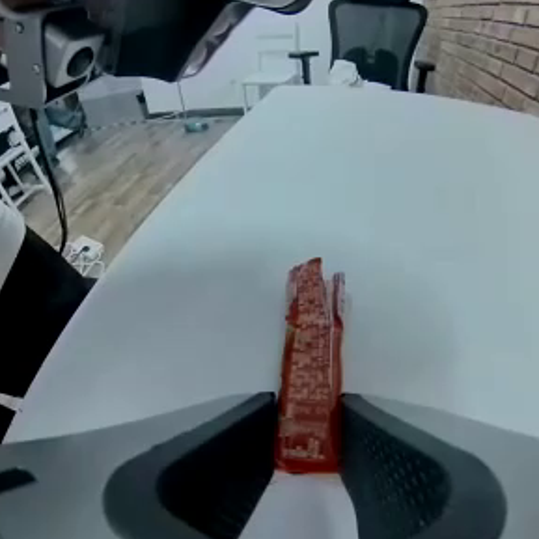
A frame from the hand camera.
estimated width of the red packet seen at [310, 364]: 2.4cm
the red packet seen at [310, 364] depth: 11.0cm
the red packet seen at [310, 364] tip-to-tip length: 9.2cm
